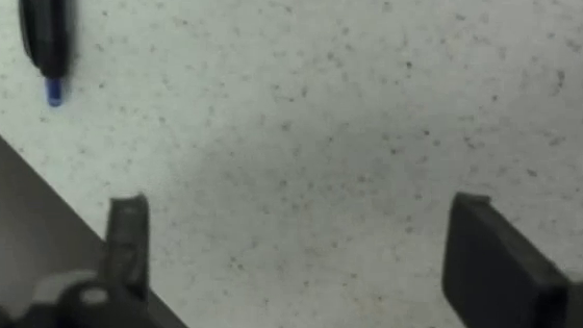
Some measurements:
- Find out if the spot at [352, 167] is farther than 10 cm from the camera
Write 1 for yes and 0 for no.
- 1
- Are the camera and the spot at [288, 115] separated by more than 15 cm? Write 1 for yes and 0 for no.
- 1
- The spot at [580, 179] is how far from the camera? Use a full sentence.
- The z-distance from the camera to the spot at [580, 179] is 23.4 cm.
